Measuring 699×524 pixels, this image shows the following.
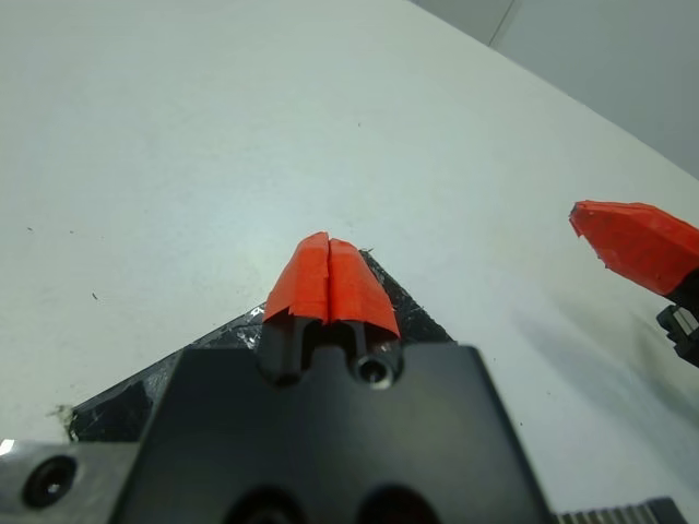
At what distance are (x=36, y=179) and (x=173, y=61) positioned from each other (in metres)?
0.125

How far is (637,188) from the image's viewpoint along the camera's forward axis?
34.1 cm

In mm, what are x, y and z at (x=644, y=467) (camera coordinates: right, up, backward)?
(136, -83, -136)

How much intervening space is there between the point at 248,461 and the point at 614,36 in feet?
2.121

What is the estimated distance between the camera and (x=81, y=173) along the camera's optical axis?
0.136 metres

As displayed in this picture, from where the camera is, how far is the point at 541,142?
0.323 metres

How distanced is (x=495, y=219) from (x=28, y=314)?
236mm

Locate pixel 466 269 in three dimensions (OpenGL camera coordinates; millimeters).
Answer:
(73, 4, -176)

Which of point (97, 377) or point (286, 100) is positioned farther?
point (286, 100)

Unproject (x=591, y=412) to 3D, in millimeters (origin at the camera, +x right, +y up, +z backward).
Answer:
(117, -61, -145)

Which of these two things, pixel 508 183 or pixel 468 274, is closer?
pixel 468 274

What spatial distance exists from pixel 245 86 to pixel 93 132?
102 mm

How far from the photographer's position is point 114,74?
179 millimetres

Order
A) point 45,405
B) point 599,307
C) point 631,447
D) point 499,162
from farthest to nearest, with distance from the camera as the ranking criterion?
point 499,162
point 599,307
point 631,447
point 45,405

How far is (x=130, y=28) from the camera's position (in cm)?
21.2

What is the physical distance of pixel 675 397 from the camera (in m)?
0.169

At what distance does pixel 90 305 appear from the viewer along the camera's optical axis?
0.107m

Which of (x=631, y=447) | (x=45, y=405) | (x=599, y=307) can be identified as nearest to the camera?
(x=45, y=405)

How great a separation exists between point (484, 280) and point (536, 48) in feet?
1.611

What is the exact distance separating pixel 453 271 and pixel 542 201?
5.40 inches

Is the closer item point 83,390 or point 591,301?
point 83,390

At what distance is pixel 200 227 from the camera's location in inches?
5.48

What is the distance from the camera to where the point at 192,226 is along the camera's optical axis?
0.453ft
